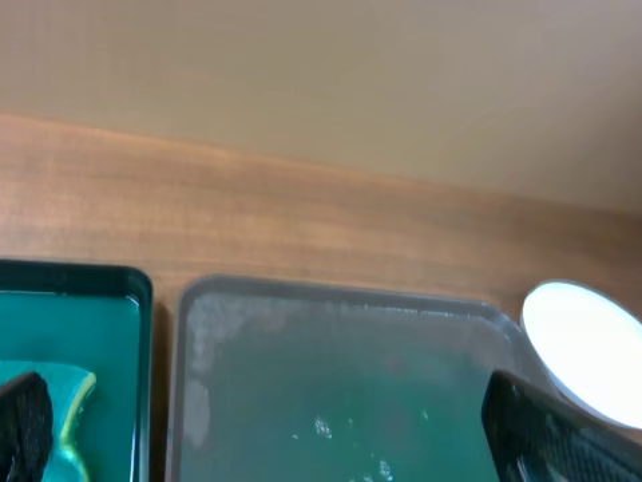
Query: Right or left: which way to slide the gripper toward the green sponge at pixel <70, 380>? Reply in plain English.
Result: Left, no doubt.
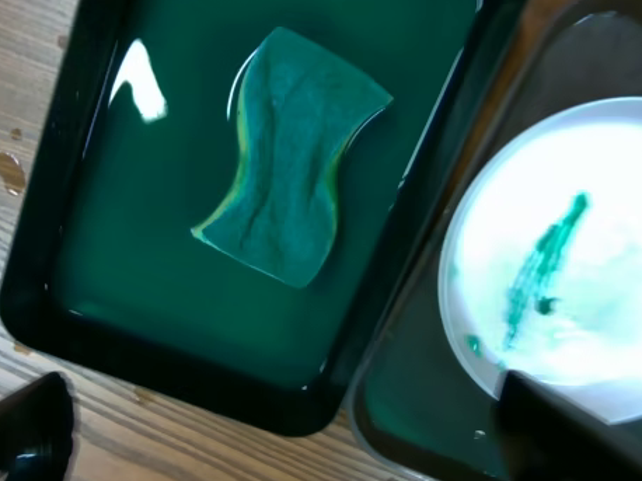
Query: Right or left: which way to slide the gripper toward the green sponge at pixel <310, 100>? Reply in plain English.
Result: Right, no doubt.
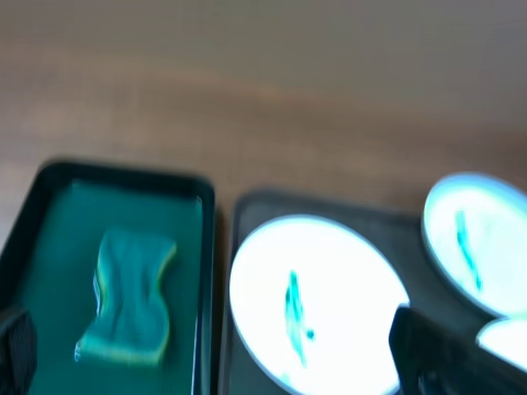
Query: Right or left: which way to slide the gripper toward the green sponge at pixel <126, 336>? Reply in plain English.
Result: Left, no doubt.
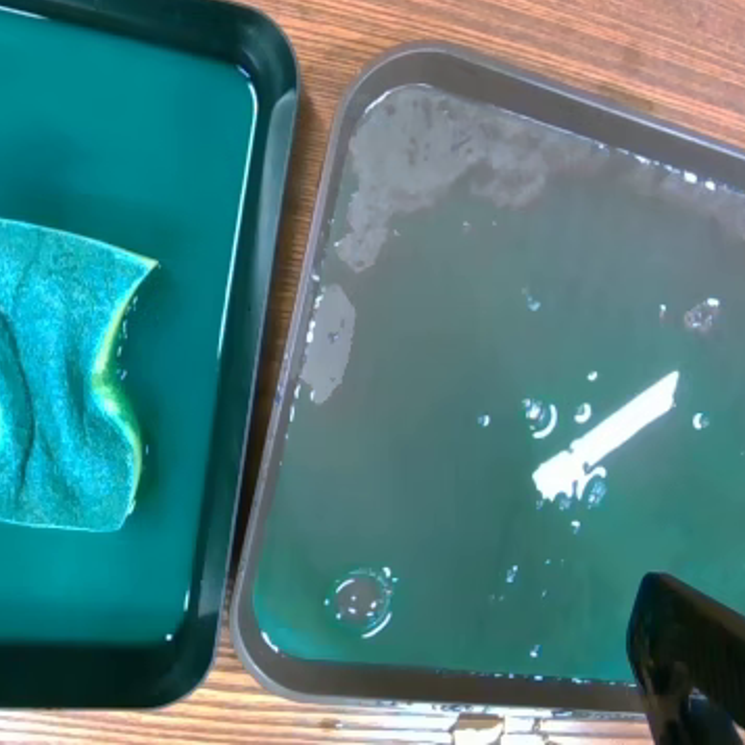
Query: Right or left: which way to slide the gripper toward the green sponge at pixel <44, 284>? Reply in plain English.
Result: Left, no doubt.
